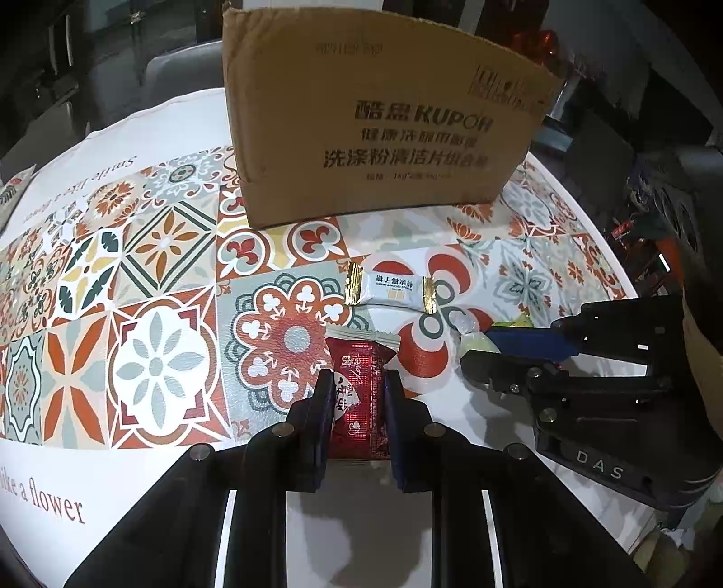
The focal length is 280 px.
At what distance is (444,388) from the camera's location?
15.2 cm

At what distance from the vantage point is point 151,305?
15.0 cm

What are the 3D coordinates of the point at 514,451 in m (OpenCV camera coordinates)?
(0.046, 0.042, 0.064)

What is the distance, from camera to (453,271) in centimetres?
19.5

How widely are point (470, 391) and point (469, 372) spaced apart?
0.020 meters

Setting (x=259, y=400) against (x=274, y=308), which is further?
(x=274, y=308)

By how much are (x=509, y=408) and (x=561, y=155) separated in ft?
11.369

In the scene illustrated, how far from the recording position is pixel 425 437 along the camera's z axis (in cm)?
7.6

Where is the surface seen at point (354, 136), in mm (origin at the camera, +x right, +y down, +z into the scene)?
(-2, -101, 142)

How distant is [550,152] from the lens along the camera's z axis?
2.096 m

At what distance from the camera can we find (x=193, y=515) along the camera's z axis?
0.042m

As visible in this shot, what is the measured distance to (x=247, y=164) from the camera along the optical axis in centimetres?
13.6

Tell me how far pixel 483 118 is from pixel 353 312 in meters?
0.163

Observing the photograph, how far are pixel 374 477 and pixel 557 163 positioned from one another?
345.4 cm

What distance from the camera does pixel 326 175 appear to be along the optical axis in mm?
164

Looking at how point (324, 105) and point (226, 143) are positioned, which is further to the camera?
point (226, 143)

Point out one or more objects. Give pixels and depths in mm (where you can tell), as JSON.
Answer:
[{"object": "bench", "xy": [136, 480]}, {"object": "cardboard box", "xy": [384, 130], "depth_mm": 143}, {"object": "red foil snack packet", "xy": [360, 398], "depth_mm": 106}, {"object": "patterned tile cloth", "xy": [158, 281], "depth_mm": 159}]

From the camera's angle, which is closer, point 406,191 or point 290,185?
point 290,185
